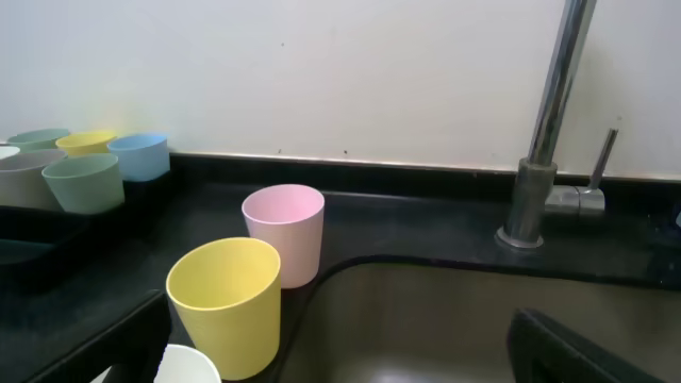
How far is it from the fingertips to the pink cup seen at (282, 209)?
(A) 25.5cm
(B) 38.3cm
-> A
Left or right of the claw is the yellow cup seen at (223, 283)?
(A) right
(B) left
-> B
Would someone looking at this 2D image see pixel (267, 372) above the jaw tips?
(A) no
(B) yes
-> A
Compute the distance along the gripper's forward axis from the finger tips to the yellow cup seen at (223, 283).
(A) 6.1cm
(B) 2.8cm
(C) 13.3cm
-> C
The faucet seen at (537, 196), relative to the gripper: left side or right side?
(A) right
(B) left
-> A
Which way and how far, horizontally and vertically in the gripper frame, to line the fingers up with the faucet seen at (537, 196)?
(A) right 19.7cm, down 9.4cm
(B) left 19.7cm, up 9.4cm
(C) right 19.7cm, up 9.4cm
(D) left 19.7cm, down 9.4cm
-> A
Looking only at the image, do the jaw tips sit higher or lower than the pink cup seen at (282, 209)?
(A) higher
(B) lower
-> B
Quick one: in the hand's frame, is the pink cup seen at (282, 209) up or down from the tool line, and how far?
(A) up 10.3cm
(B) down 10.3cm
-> B
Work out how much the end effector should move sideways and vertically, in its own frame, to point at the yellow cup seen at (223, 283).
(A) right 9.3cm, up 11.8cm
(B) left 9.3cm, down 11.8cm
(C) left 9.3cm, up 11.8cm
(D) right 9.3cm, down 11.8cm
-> B
